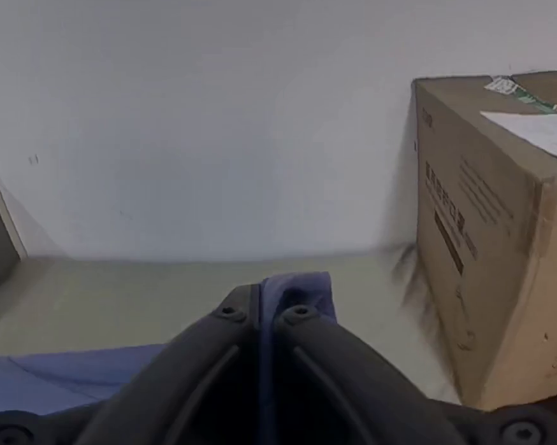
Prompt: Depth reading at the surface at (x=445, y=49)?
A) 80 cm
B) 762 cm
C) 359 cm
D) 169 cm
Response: A

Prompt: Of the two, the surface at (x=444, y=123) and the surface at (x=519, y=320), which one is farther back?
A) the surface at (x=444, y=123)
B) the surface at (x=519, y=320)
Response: A

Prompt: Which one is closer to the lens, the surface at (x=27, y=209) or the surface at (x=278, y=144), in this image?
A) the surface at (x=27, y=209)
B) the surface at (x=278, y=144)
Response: B

